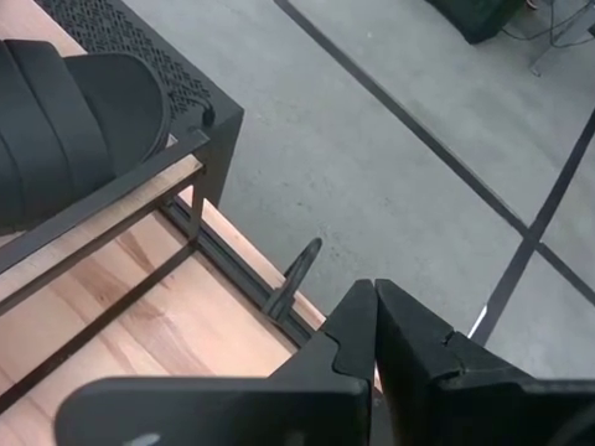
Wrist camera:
So how far away from us is the point at <267, 266> in this picture in inches? Round it.
17

What's the additional depth of the point at <486, 141> compared with the point at <56, 99> in inches? Round it.
68

By how much does the camera's distance to the point at <564, 271> exceed its distance to the point at <241, 327> in inches? Round it.
53

Between the point at <326, 212> and the point at <94, 299>, which is nearer the lens?
point at <94, 299>

How far do you reckon the point at <486, 141> is from the point at <267, 266> in inches? Round it.
74

How much distance lies between the point at <56, 99> and the point at <94, 299>, point to point in inches? Round it.
8

